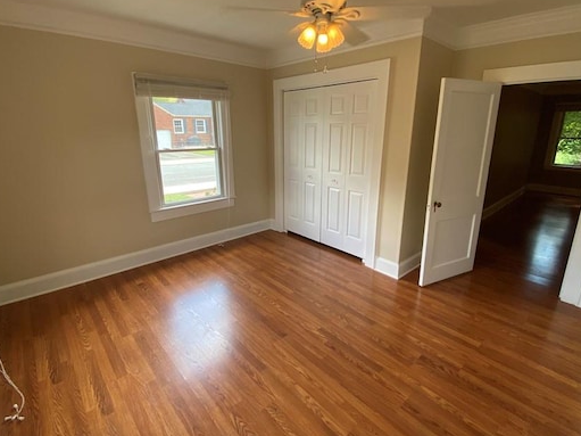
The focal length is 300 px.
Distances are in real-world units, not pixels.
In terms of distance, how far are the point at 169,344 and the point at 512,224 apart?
5.07 m

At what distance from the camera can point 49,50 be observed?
7.82 feet

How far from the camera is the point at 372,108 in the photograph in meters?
2.90

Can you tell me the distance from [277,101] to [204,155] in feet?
3.83

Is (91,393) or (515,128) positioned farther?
(515,128)

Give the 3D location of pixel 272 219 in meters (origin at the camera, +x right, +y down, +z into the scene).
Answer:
(-0.27, 0.00, 4.45)

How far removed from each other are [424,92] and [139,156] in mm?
2821

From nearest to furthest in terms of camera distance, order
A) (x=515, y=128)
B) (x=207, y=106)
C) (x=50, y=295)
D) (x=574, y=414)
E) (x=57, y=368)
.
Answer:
(x=574, y=414)
(x=57, y=368)
(x=50, y=295)
(x=207, y=106)
(x=515, y=128)

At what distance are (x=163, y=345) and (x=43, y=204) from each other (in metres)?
1.67

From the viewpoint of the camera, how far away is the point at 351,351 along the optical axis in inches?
83.2

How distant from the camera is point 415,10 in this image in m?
2.11

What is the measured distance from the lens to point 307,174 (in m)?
3.80

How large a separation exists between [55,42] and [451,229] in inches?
151

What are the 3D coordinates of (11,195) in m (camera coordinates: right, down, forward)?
(-2.29, -0.19, 2.47)

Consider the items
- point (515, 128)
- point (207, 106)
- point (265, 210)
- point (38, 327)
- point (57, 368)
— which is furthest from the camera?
point (515, 128)

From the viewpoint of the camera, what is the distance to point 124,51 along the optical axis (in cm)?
272

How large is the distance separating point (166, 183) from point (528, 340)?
3550 mm

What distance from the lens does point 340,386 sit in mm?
1843

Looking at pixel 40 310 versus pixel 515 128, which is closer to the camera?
pixel 40 310

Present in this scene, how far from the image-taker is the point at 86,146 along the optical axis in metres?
2.72

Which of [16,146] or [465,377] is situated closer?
[465,377]

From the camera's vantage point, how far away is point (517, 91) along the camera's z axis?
16.9ft

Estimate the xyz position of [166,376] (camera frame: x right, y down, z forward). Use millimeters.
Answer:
(-769, 975, 1915)
